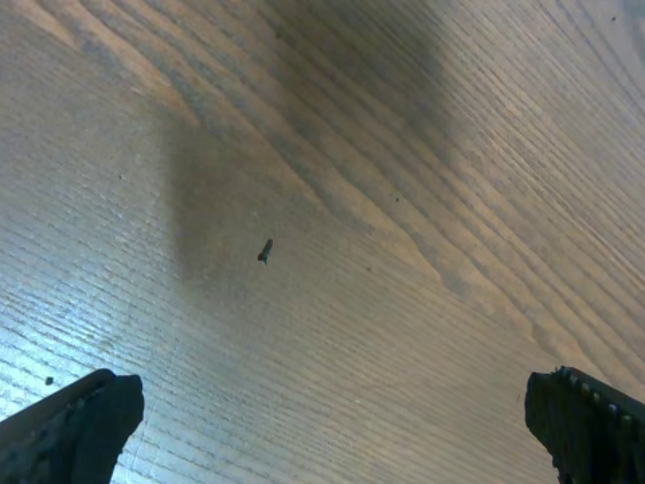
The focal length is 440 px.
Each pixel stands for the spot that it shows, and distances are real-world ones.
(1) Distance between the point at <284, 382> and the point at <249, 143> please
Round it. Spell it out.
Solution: twelve centimetres
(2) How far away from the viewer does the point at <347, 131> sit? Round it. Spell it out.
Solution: twenty-four centimetres
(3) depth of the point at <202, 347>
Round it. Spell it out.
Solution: twenty-two centimetres
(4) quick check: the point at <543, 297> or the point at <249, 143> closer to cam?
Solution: the point at <249, 143>
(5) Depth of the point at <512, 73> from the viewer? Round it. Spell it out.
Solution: twenty-seven centimetres
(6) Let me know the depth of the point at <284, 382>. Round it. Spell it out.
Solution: twenty-three centimetres
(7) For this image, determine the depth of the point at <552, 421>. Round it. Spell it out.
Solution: nine centimetres
